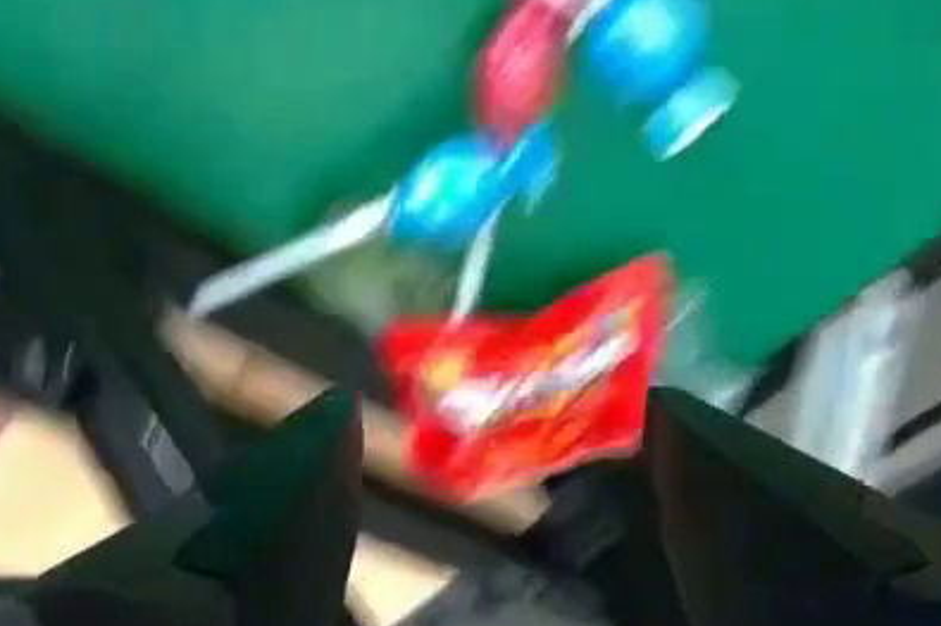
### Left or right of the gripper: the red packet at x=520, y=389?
The answer is right.

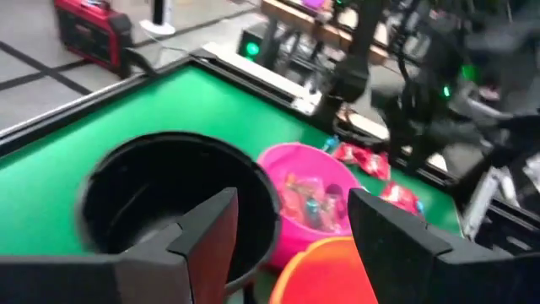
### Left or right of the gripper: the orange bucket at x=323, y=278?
The answer is right.

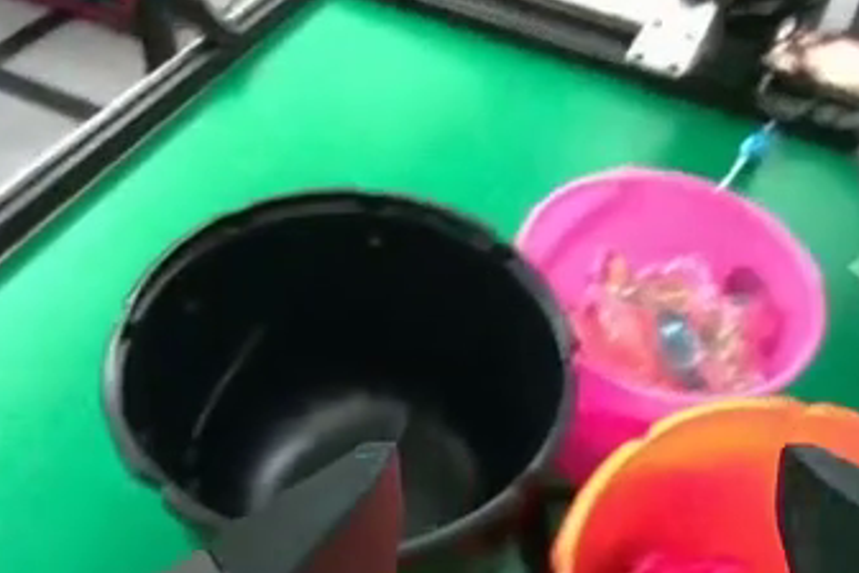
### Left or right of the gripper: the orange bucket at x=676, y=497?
The answer is right.

